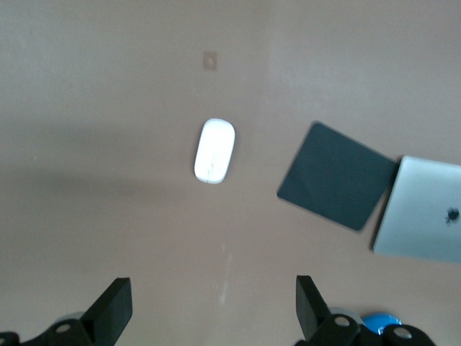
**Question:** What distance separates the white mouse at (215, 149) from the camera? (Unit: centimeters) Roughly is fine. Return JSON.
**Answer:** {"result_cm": 49}

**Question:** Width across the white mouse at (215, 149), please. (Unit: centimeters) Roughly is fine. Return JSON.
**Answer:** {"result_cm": 6}

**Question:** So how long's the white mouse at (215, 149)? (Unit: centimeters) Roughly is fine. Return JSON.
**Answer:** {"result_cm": 12}

